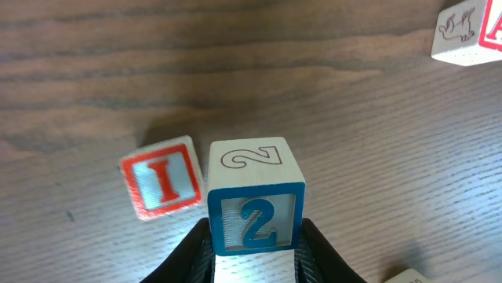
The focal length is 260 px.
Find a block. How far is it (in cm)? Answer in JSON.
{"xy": [255, 178], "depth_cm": 7.8}
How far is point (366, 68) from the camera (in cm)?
15.8
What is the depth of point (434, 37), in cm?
16.3
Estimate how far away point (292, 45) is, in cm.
14.8
